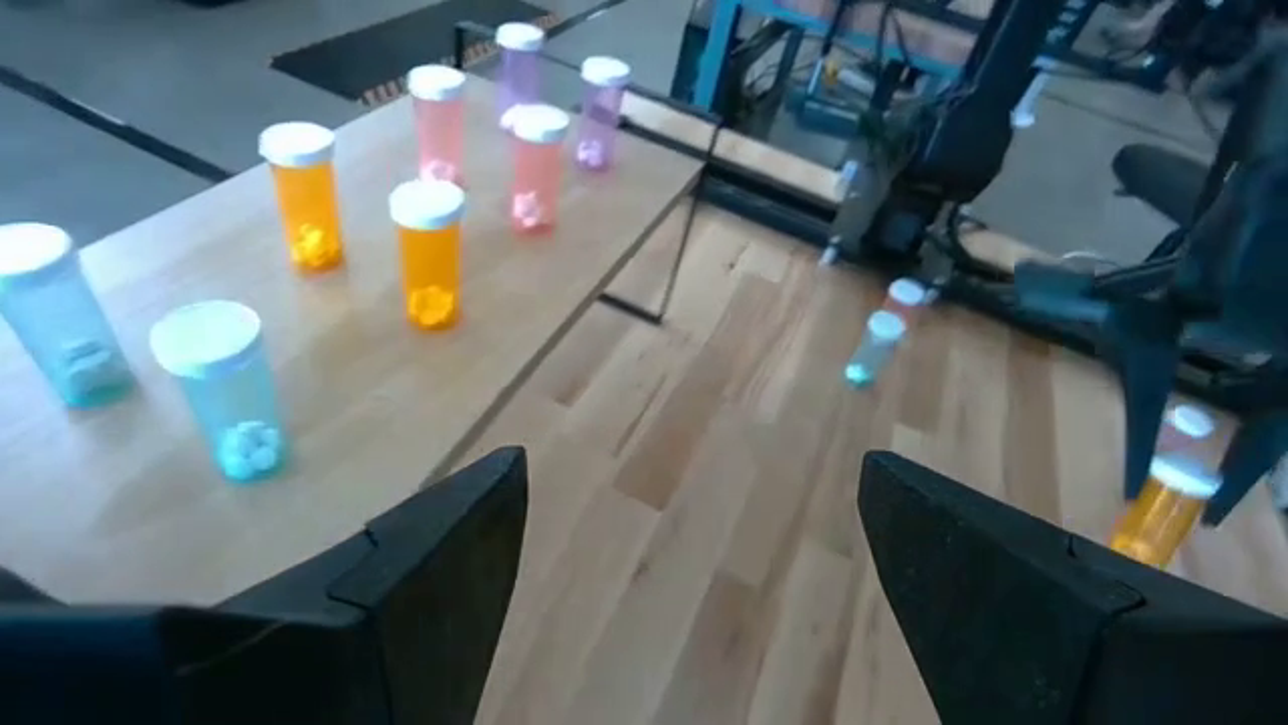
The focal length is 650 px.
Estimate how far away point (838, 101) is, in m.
2.652
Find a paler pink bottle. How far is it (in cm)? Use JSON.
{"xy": [538, 121], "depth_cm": 31.8}
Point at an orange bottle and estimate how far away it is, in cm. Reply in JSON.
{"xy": [427, 202], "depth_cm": 24.9}
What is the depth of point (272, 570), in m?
0.202
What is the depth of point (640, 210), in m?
0.390
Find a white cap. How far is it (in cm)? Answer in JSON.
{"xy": [296, 143], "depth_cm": 26.4}
